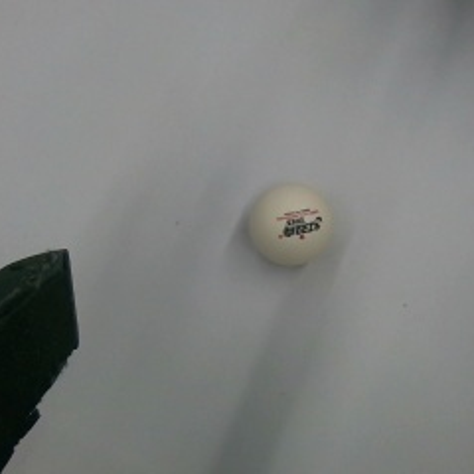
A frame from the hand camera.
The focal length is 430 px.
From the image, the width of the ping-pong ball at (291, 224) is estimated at 0.037 metres.
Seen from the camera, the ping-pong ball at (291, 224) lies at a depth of 0.192 metres.
